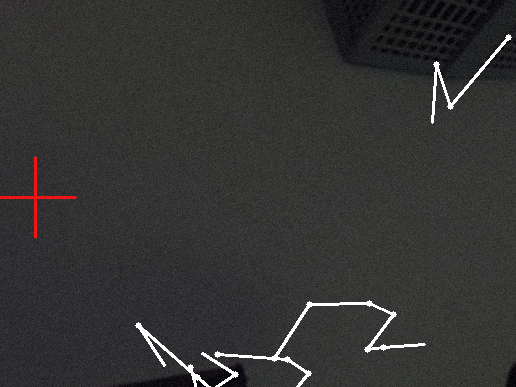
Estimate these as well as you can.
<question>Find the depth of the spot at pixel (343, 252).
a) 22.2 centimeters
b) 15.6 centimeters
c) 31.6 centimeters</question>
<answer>a) 22.2 centimeters</answer>
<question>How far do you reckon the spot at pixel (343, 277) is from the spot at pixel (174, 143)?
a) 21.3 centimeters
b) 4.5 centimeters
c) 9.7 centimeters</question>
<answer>c) 9.7 centimeters</answer>
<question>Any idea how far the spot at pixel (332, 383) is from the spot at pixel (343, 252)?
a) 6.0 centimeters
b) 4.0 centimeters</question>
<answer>a) 6.0 centimeters</answer>
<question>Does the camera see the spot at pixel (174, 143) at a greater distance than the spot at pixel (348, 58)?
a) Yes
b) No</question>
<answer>b) No</answer>
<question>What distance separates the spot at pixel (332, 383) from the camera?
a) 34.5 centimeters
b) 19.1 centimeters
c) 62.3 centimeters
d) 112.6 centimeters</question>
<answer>b) 19.1 centimeters</answer>
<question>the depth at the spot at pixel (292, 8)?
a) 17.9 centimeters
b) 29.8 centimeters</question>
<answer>b) 29.8 centimeters</answer>
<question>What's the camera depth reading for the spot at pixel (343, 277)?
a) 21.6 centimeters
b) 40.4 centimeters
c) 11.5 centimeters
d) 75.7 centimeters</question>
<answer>a) 21.6 centimeters</answer>
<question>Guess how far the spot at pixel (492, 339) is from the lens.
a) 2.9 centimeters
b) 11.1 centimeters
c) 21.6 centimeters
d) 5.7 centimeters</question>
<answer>c) 21.6 centimeters</answer>
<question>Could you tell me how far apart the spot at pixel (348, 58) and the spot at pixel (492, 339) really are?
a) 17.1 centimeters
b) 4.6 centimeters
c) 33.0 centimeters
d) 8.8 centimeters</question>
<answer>a) 17.1 centimeters</answer>
